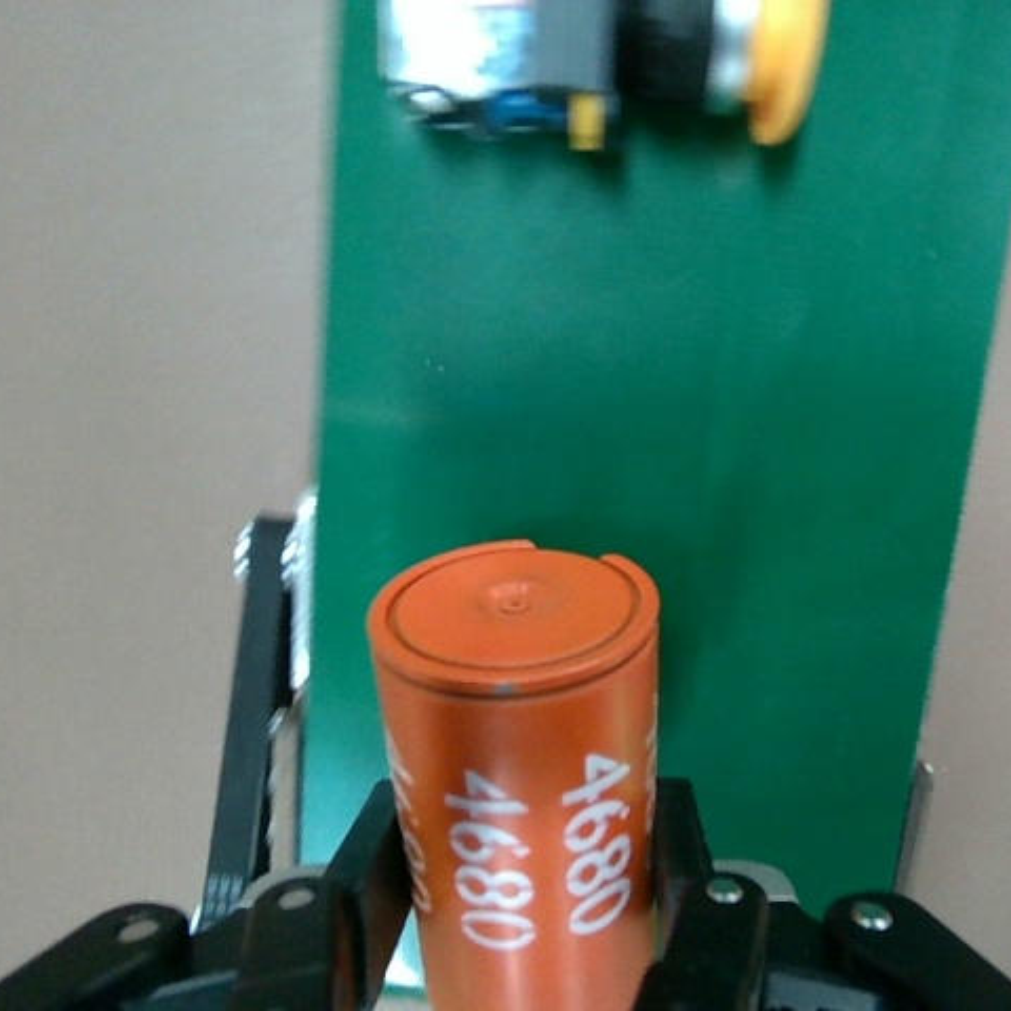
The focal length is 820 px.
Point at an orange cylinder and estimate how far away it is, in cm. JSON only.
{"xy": [517, 651], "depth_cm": 11.2}
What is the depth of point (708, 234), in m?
0.177
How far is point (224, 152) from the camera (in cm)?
23.9
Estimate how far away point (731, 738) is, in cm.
19.9
